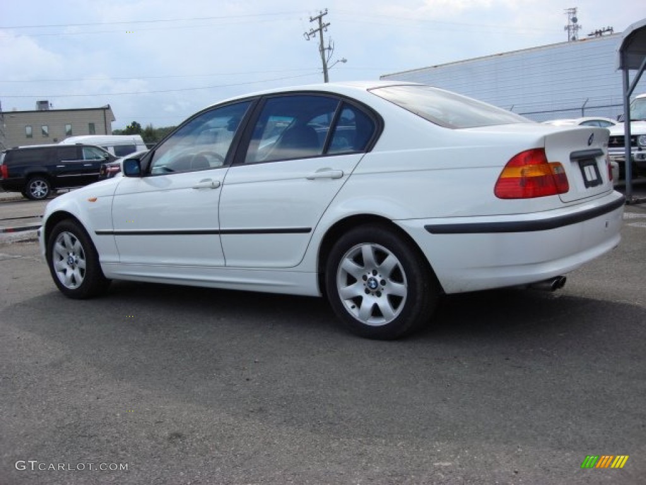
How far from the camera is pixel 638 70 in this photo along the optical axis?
35.6 ft

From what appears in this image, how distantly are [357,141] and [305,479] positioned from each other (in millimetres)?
2227

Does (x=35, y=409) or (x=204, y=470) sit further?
(x=35, y=409)

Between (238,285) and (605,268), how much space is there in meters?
3.31

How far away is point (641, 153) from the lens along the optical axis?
10852 mm

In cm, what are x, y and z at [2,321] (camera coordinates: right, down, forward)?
(-260, 64, 523)

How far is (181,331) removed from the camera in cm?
470

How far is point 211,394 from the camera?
349cm

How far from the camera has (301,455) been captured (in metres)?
2.78

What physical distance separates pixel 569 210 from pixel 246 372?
6.88ft

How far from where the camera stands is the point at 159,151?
17.3 ft

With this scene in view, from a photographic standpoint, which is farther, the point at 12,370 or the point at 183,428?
the point at 12,370

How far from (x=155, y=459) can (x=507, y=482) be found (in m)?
1.48

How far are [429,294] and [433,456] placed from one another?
53.2 inches

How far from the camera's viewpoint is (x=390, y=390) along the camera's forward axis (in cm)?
337

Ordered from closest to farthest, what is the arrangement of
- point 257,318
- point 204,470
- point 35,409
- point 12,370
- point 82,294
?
1. point 204,470
2. point 35,409
3. point 12,370
4. point 257,318
5. point 82,294

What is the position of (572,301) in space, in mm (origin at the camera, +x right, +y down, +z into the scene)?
(1831, 433, 4723)

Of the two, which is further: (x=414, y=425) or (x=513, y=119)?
(x=513, y=119)

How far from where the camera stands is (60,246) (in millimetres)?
5898

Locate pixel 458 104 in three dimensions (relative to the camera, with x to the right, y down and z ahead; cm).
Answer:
(96, -98, 455)

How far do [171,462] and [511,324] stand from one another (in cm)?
245

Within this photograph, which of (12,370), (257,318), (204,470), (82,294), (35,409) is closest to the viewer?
(204,470)

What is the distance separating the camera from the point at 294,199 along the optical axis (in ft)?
13.9
